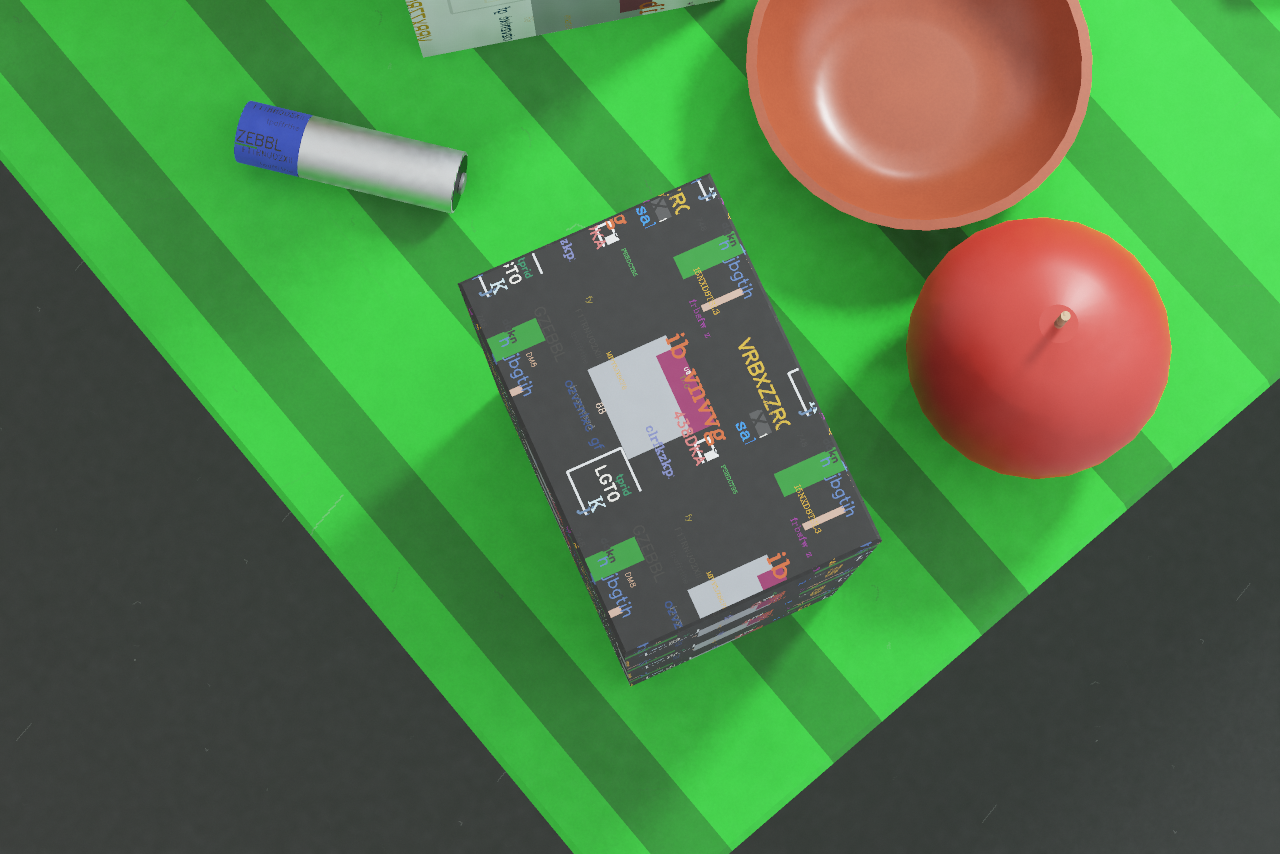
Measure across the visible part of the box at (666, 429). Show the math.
Real span ≈ 6.4 cm
Edge pixels: (541, 486), (801, 370)
Span in pixels = √((801 − 541)² + (486 − 370)²) = 285 px
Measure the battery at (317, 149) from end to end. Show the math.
Real span ≈ 6.7 cm
Edge pixels: (237, 130), (465, 184)
Span in pixels = √((465 − 237)² + (184 − 130)²) = 234 px
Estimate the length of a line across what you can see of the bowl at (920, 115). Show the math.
Real span ≈ 9.3 cm
Edge pixels: (756, 115), (1084, 115)
Span in pixels = 1084 − 756 = 328 px
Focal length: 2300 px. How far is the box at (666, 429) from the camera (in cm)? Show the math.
Distance = focal length × real span ÷ span in pixels = 2300 × 6.4 ÷ 285 = 51.6 cm
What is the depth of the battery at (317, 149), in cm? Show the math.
Distance = focal length × real span ÷ span in pixels = 2300 × 6.7 ÷ 234 = 65.9 cm
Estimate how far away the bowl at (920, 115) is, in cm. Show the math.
Distance = focal length × real span ÷ span in pixels = 2300 × 9.3 ÷ 328 = 65.2 cm
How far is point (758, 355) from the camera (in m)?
0.519
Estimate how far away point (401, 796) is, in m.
1.256
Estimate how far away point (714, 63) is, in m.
0.679
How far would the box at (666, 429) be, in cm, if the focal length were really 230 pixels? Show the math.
Distance = focal length × real span ÷ span in pixels = 230 × 6.4 ÷ 285 = 5.2 cm
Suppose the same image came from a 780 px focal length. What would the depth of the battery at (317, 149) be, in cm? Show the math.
Distance = focal length × real span ÷ span in pixels = 780 × 6.7 ÷ 234 = 22.3 cm
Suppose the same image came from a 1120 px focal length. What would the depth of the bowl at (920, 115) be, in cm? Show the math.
Distance = focal length × real span ÷ span in pixels = 1120 × 9.3 ÷ 328 = 31.8 cm
